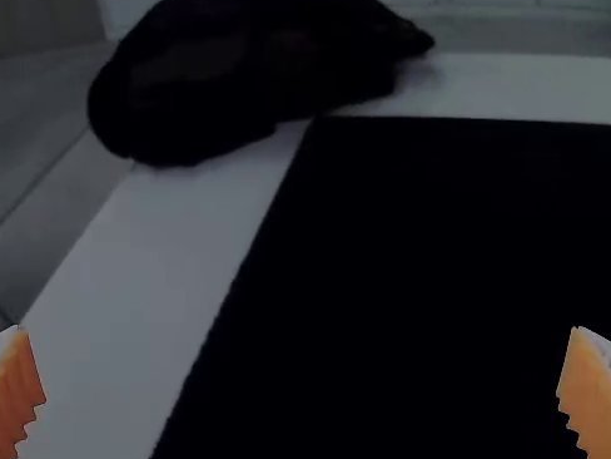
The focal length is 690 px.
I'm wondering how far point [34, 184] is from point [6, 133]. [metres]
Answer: About 0.685 metres.
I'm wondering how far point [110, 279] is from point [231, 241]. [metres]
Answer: About 0.125 metres.
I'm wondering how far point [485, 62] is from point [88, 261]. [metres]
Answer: About 0.638 metres.
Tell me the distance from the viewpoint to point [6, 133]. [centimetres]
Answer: It's roughly 302.1 centimetres from the lens.
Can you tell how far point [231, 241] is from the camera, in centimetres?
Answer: Around 67.3 centimetres.
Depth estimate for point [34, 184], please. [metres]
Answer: Depth: 2.526 metres.
